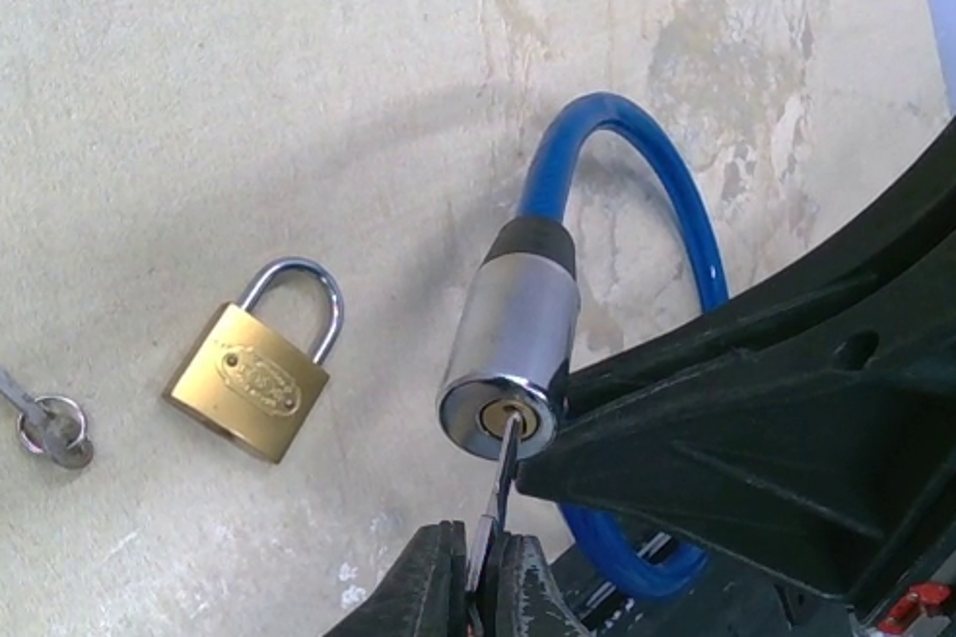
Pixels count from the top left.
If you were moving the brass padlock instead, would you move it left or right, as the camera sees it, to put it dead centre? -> Right
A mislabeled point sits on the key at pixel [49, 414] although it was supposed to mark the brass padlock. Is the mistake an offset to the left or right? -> Left
